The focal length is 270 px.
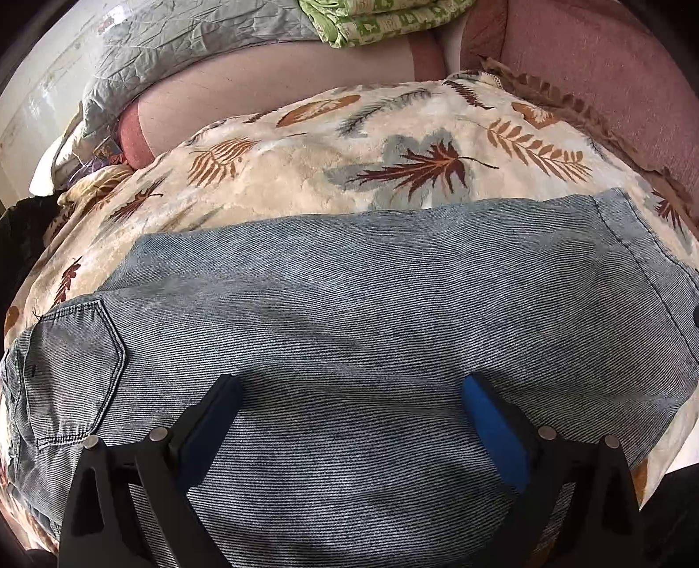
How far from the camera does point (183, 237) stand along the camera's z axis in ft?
0.529

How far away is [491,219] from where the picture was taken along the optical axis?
0.470ft

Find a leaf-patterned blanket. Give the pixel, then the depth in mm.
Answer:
(349,143), 254 mm

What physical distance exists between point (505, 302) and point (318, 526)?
0.399 feet

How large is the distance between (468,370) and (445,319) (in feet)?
0.080

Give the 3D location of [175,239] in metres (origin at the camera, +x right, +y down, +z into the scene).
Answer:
(-0.123, -0.033, 0.162)

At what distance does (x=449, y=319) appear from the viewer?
0.112 m

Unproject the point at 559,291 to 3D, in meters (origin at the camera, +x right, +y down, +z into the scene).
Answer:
(0.107, 0.002, 0.108)

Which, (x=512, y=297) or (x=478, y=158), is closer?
(x=512, y=297)

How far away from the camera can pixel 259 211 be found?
202 mm

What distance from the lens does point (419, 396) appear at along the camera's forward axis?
9.8cm

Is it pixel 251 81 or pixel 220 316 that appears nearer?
pixel 220 316

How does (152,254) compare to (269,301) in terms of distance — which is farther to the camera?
(152,254)

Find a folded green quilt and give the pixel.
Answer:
(385, 19)

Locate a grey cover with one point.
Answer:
(172, 50)

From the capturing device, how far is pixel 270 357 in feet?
0.353

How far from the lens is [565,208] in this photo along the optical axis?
0.488 ft

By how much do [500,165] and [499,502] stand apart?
10.00 inches

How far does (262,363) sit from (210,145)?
394 millimetres

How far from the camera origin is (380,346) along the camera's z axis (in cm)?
11.0
